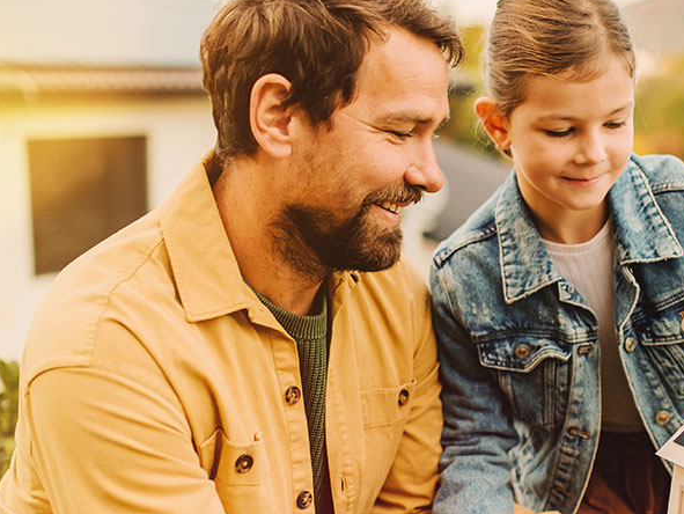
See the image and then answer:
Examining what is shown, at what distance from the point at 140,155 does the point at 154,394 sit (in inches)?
285

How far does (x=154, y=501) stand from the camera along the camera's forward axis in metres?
1.53

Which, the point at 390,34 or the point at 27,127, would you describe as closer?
the point at 390,34

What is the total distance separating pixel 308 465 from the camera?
187 centimetres

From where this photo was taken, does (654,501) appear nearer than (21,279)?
Yes

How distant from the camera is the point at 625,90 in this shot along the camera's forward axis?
6.59 ft

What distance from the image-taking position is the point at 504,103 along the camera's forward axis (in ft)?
7.05

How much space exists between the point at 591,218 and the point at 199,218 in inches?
37.6

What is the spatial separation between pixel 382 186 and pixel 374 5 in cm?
34

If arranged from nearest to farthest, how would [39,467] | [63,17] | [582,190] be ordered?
1. [39,467]
2. [582,190]
3. [63,17]

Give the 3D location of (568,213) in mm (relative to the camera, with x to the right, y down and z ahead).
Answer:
(542, -105, 2239)

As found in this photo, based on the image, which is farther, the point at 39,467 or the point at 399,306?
the point at 399,306

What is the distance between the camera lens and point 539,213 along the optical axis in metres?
2.26

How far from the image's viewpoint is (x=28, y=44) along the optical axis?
765cm

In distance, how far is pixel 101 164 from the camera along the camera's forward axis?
27.1 ft

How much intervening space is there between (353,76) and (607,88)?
0.56 meters

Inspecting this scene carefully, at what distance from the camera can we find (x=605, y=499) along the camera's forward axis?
2292 millimetres

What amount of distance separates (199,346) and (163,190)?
24.6ft

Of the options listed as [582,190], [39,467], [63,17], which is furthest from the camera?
[63,17]

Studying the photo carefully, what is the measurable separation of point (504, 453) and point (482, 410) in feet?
0.37

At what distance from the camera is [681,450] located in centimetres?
171

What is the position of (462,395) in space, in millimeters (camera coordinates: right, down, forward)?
(282, 325, 2210)

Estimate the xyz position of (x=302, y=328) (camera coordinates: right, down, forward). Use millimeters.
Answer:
(-79, 147, 1970)
